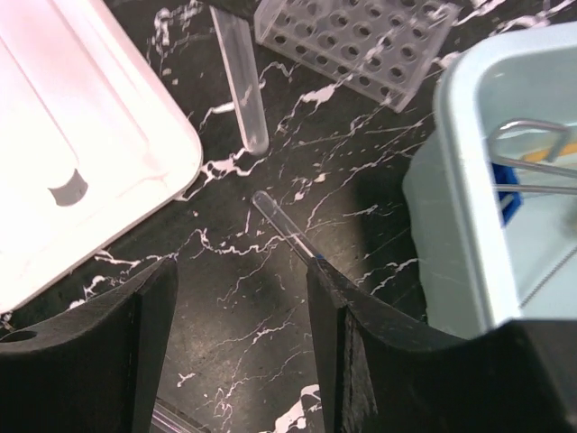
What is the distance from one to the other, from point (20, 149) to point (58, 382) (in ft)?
1.034

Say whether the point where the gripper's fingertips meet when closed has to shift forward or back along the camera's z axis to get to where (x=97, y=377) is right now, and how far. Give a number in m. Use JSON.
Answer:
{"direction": "back", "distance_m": 0.075}

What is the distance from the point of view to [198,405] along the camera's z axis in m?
0.285

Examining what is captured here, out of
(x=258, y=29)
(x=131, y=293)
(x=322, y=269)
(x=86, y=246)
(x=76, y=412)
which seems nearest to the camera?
(x=76, y=412)

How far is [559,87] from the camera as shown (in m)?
0.209

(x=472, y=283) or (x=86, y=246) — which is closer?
(x=472, y=283)

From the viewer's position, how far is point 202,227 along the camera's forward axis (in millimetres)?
302

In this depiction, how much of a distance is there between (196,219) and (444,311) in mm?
185

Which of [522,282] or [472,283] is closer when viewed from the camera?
[472,283]

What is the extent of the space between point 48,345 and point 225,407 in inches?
9.89

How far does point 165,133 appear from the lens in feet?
0.985

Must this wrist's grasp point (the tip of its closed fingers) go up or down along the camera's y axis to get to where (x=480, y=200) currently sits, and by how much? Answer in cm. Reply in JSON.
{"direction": "up", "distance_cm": 2.5}

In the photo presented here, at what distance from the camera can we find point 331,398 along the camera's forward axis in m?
0.103

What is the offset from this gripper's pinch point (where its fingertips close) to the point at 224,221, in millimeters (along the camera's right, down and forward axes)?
(-32, -15, 155)

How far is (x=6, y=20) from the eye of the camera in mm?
315

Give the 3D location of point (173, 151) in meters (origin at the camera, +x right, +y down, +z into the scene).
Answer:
(-0.089, -0.051, 0.298)

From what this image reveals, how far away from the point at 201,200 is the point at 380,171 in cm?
14.2

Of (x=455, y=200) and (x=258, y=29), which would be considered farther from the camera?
(x=258, y=29)

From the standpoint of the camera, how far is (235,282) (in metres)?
0.297

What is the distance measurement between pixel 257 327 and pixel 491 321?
17.6 cm

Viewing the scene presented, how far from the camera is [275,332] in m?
0.293

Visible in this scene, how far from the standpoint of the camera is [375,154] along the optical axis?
0.313 m

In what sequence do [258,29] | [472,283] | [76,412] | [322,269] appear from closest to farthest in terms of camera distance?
1. [76,412]
2. [322,269]
3. [472,283]
4. [258,29]

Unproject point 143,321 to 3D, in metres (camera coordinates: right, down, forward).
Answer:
(-0.039, 0.028, 0.103)

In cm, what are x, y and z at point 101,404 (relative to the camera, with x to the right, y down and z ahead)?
(-3.7, 3.7, 7.4)

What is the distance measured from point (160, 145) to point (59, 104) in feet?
0.314

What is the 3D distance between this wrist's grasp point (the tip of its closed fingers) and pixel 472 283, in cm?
9.6
